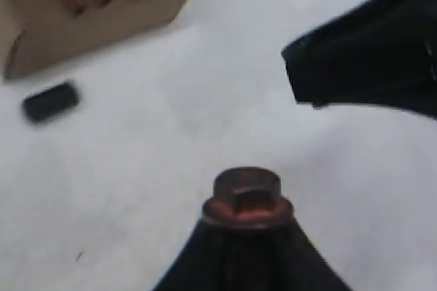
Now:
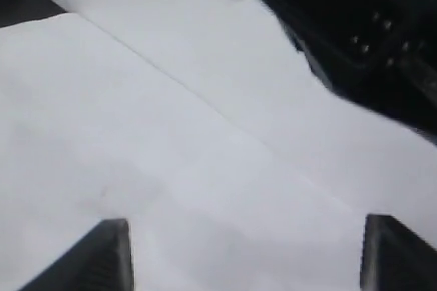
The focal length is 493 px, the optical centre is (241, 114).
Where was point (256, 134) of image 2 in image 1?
hidden
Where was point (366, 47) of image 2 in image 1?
moved
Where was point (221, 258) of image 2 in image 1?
[354, 178]
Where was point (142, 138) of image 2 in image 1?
hidden
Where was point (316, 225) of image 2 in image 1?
out of view
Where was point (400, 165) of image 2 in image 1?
out of view
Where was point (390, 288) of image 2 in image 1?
on the gripper
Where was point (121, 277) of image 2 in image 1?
on the gripper
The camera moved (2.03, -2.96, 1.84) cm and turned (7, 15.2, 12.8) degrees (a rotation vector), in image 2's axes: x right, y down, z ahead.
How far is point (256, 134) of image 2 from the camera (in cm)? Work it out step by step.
In image 1: hidden, so can't triangulate
Depth by eye ≈ 68.1 cm
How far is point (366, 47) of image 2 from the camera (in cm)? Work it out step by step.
In image 1: it moved, so can't triangulate
Depth by eye ≈ 20.1 cm
